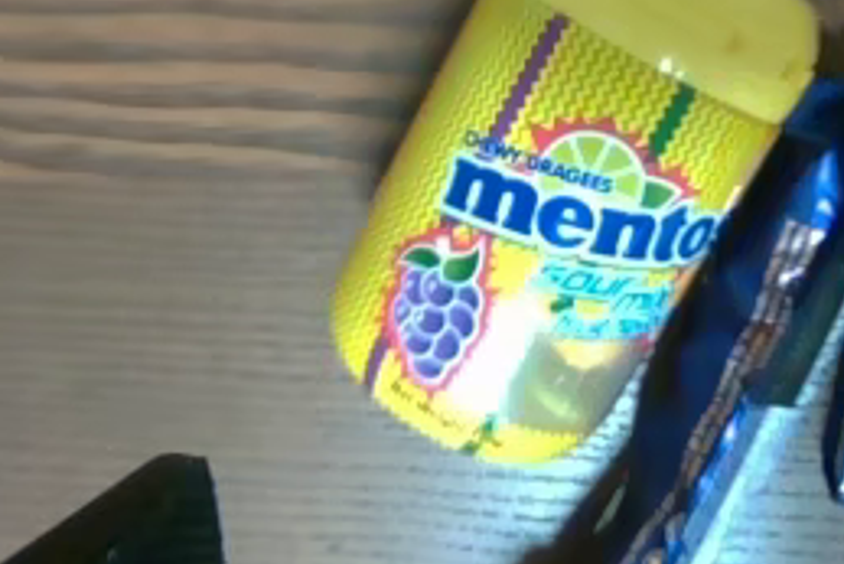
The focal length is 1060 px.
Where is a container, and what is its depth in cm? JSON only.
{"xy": [630, 66], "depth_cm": 16.2}
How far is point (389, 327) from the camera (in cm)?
17.7
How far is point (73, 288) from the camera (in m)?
0.242
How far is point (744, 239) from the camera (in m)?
0.200
